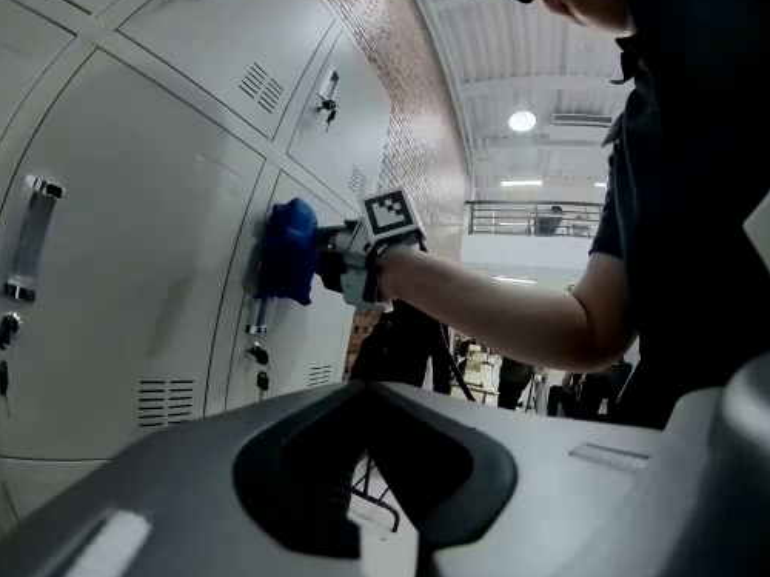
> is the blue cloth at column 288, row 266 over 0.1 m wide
No.
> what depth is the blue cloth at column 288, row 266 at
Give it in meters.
Somewhere near 0.313 m.
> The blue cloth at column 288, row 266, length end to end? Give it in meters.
0.140 m or so.
